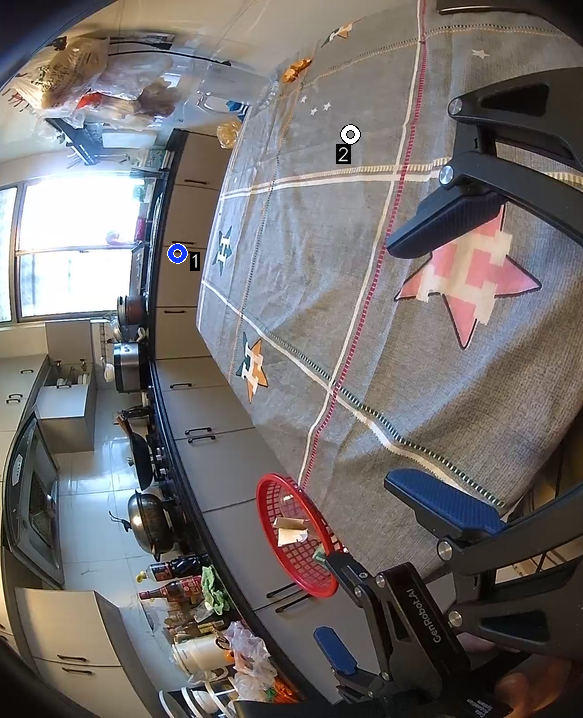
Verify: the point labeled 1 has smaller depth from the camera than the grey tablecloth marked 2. Nope.
